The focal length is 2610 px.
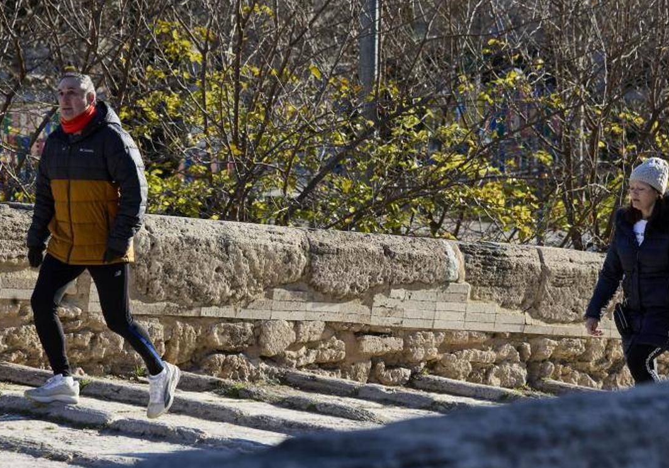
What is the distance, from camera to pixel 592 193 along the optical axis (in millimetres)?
20687

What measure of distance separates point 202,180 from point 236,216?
1.10 m

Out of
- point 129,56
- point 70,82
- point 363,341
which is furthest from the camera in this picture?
point 129,56

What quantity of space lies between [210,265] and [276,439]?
3242 millimetres

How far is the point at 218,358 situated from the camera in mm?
13719

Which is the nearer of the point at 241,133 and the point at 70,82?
the point at 70,82

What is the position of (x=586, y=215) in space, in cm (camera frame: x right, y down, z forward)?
(197, -15, 2041)

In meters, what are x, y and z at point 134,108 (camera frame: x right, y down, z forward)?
(-1.49, -0.94, 19.53)

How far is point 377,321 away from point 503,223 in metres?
5.14

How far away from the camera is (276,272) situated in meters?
14.0

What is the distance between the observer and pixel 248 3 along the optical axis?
2008 centimetres

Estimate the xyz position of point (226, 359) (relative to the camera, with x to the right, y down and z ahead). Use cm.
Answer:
(-57, 66, 1379)

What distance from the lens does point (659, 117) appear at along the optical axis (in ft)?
69.6

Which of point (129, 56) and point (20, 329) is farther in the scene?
point (129, 56)

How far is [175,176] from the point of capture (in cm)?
1911

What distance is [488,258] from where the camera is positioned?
1574 cm

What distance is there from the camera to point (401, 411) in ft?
41.1

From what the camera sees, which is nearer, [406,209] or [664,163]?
[664,163]

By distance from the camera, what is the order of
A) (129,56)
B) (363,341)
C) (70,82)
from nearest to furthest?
(70,82) < (363,341) < (129,56)

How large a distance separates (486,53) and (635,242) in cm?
1051

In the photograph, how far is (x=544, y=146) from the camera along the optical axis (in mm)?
21968

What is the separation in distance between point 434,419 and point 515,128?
18545 millimetres

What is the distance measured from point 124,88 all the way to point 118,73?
45 cm
